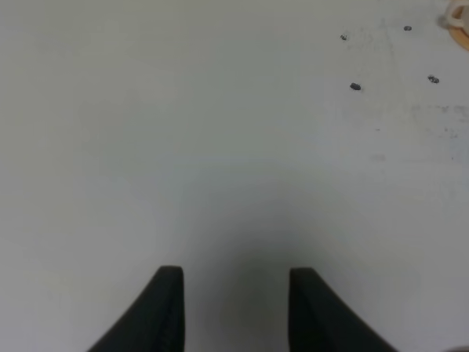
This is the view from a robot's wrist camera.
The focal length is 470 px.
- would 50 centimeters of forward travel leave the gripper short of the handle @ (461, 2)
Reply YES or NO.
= NO
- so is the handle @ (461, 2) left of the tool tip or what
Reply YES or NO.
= NO
